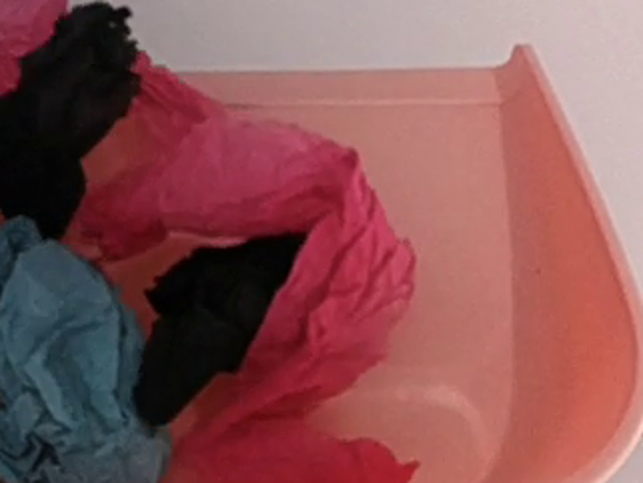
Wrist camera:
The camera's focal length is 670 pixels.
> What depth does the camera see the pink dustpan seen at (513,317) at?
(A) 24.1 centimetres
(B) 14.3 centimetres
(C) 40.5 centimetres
B
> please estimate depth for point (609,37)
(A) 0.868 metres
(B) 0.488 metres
B
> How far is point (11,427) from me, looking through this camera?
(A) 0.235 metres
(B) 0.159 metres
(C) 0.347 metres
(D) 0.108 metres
D
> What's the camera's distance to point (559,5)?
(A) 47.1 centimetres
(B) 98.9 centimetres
A
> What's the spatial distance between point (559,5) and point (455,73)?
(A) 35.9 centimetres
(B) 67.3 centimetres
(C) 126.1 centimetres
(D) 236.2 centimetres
A
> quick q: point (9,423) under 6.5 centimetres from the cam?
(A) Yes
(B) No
B
